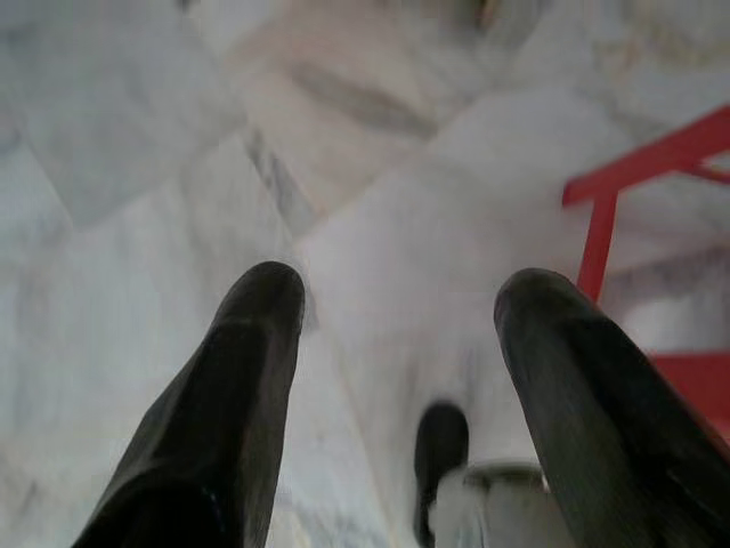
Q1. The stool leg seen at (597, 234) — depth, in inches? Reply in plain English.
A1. The distance between the lens and the stool leg seen at (597, 234) is 21.6 in.

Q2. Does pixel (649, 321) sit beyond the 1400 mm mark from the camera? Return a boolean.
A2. false

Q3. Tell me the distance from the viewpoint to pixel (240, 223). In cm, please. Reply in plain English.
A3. From the lens, pixel (240, 223) is about 69.4 cm away.

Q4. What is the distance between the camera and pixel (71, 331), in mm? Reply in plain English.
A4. Looking through the camera, pixel (71, 331) is about 691 mm away.

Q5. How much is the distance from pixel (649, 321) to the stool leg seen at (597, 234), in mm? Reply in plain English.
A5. Between pixel (649, 321) and the stool leg seen at (597, 234), the distance is 183 mm.

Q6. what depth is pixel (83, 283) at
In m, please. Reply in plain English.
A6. Measured from the camera, pixel (83, 283) is 0.703 m away.

